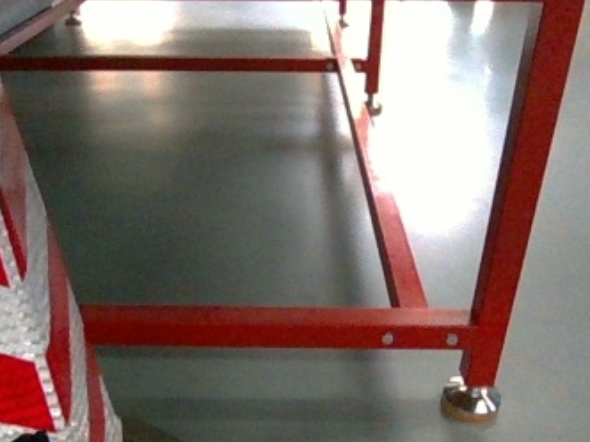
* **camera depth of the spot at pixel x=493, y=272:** 85.8 cm
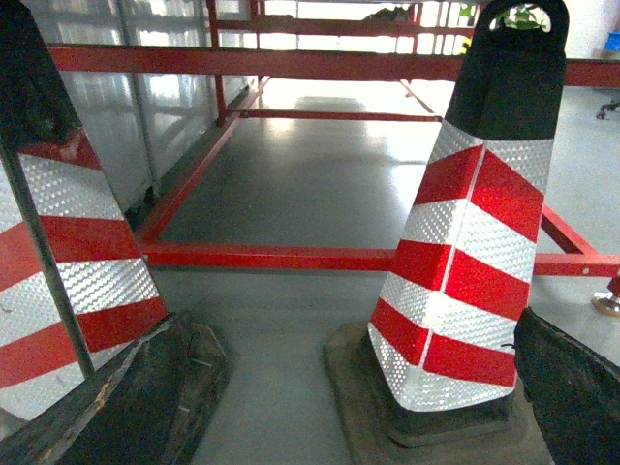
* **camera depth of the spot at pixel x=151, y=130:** 130.0 cm
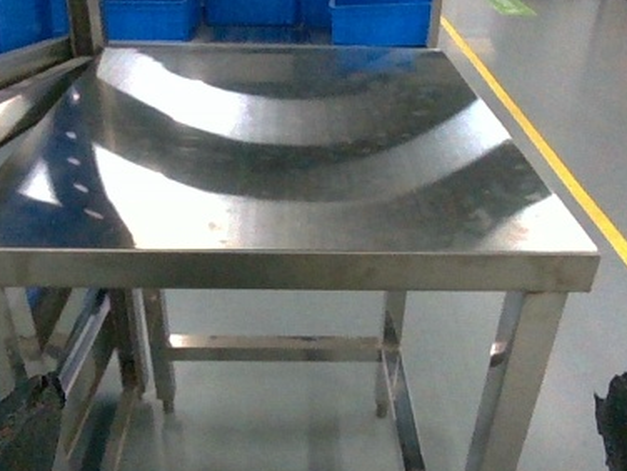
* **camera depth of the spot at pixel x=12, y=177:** 64.0 cm
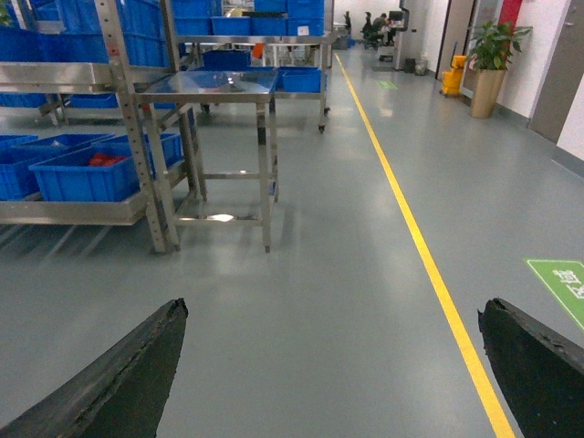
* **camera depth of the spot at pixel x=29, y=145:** 197.0 cm
